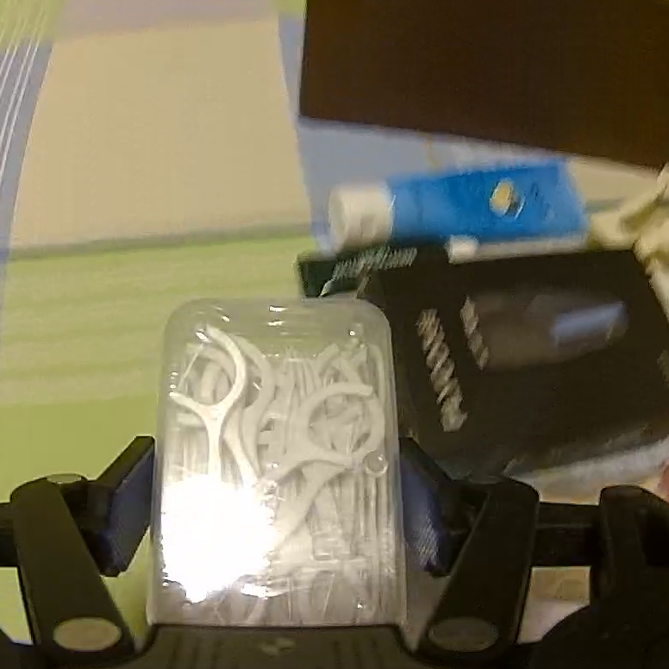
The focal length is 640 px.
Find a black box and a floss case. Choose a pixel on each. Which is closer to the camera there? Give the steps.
Black box: at (532, 356), depth ≈ 21.9 cm
Floss case: at (278, 434), depth ≈ 13.2 cm
Depths: 13.2 < 21.9
Closer: floss case
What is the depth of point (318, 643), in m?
0.061
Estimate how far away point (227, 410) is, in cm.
13.5
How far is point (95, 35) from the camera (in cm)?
38.3
